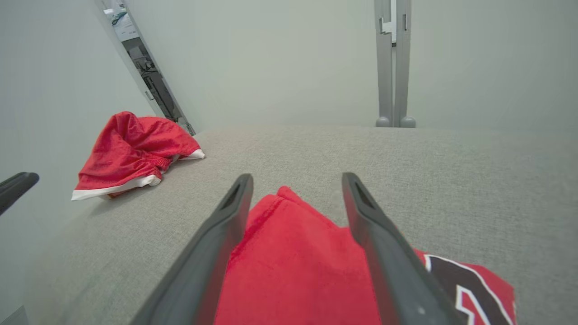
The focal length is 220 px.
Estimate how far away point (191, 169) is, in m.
0.417
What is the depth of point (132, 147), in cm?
40.8
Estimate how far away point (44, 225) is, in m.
0.662
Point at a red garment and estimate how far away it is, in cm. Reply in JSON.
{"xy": [141, 142], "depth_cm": 42.0}
